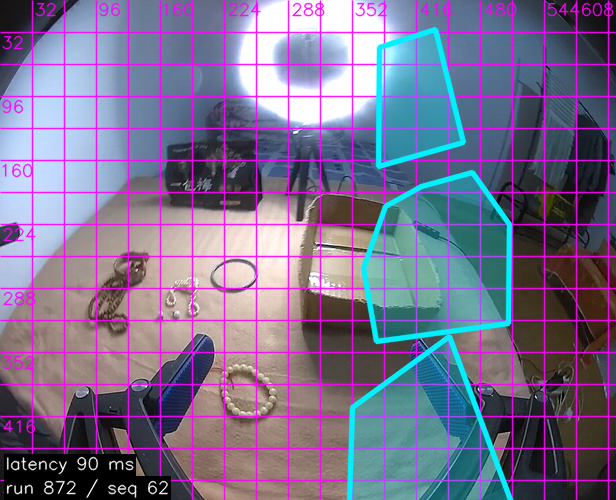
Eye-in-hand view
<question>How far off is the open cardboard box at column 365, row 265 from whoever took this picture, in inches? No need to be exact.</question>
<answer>15</answer>
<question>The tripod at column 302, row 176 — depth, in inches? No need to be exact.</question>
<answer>19</answer>
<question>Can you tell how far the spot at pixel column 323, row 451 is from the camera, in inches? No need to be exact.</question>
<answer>6</answer>
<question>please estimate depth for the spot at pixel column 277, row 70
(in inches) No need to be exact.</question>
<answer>15</answer>
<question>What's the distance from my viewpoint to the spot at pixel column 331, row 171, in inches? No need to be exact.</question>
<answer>32</answer>
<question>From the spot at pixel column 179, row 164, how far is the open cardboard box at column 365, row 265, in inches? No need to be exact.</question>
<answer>18</answer>
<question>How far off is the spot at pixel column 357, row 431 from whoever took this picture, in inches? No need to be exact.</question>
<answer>7</answer>
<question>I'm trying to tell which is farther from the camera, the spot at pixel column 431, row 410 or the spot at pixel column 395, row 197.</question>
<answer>spot at pixel column 395, row 197</answer>
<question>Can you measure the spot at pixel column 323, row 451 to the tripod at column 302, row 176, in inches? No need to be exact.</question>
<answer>18</answer>
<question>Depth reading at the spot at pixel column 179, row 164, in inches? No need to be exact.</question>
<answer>18</answer>
